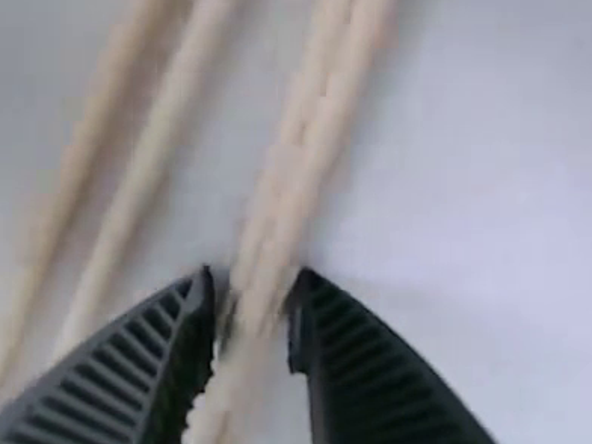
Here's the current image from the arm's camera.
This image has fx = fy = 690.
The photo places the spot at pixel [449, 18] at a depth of 109 millimeters.
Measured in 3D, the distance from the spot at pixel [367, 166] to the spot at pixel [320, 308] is 26 millimeters.
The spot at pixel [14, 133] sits 110 millimeters from the camera.
